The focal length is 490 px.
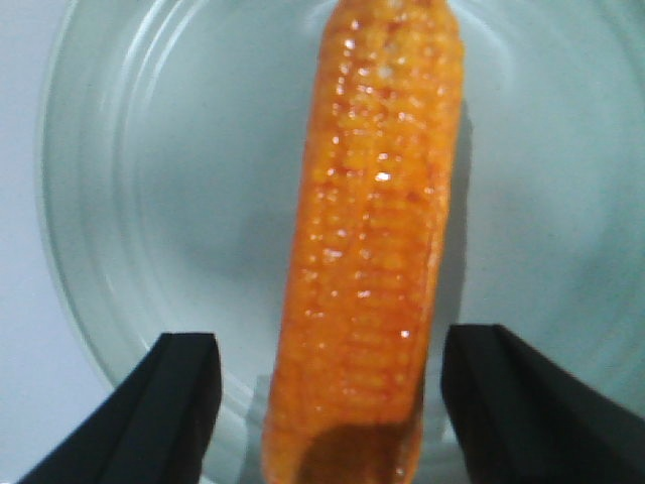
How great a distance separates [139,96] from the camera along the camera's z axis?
0.531 feet

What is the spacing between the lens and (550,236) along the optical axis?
0.138 m

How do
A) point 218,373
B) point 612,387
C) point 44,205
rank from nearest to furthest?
point 218,373
point 612,387
point 44,205

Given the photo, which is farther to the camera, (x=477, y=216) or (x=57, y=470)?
(x=477, y=216)

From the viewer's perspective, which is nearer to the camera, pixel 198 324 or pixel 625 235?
pixel 625 235

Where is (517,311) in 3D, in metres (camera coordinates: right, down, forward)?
(0.056, 0.023, 0.142)

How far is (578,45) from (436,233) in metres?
0.065

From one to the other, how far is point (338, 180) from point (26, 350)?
162 millimetres

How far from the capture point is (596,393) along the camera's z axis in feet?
0.273

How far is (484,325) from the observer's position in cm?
11.1

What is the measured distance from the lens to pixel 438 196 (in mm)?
114

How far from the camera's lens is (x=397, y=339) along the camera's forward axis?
0.372ft

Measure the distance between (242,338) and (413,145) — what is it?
0.295 ft

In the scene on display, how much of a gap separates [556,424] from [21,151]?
0.198m

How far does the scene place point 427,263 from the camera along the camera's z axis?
0.114 meters

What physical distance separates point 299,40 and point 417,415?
0.359 feet

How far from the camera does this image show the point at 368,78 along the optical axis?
0.365 feet

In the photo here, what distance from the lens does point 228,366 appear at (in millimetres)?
167

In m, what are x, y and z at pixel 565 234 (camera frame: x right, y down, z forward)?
(0.067, 0.001, 0.137)

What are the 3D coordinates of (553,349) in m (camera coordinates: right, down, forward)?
(0.065, 0.033, 0.140)

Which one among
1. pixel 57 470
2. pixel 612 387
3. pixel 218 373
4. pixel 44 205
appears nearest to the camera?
pixel 57 470

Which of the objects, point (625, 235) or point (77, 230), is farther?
point (77, 230)
